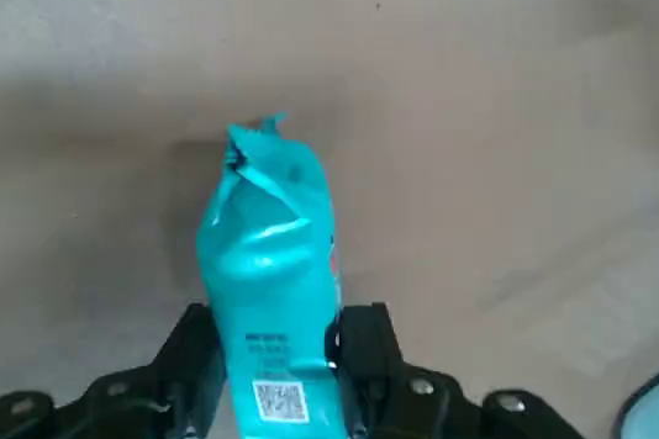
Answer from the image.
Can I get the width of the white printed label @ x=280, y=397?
1.3 centimeters.
